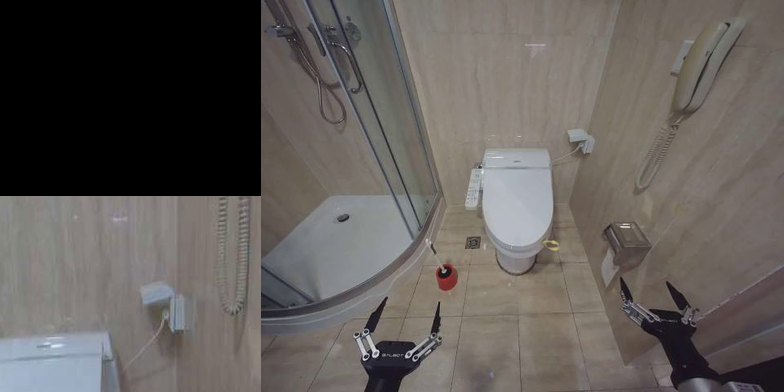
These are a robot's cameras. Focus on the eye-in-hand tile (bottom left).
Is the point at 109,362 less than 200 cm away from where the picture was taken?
yes

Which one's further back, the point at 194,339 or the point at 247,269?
the point at 194,339

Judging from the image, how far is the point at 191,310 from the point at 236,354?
about 38.5 cm

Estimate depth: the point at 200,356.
about 93.4 cm

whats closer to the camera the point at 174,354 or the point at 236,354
the point at 236,354

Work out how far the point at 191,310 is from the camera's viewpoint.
about 103.7 cm

